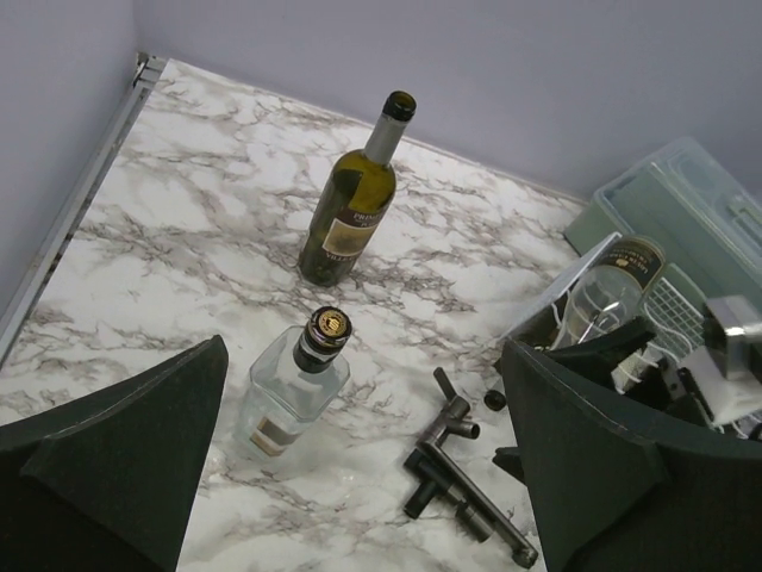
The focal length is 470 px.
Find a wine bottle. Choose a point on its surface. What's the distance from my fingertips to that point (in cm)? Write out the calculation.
Where the fingertips would meet: at (363, 351), depth ≈ 14.9 cm
Wine bottle: at (361, 185), depth ≈ 49.2 cm
Ahead = object depth − fingertip depth = 49.2 − 14.9 = 34.3 cm
Right of the fingertips ≈ -1.8 cm
Down from the fingertips ≈ -13.1 cm
Distance = √(ahead² + right² + down²) = √(34.3² + (-1.8)² + (-13.1)²) = 36.8 cm
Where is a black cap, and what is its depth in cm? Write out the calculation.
Position in the image: (400, 104)
Opposite edges: (387, 100), (413, 111)
Size in the image = √((413 − 387)² + (111 − 100)²) = 28 px
Actual size ≈ 2.6 cm
Depth = focal length × actual size / size in the image = 470 × 2.6 / 28 = 43.6 cm
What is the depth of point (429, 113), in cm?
83.2
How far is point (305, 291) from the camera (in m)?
0.629
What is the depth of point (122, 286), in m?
0.542
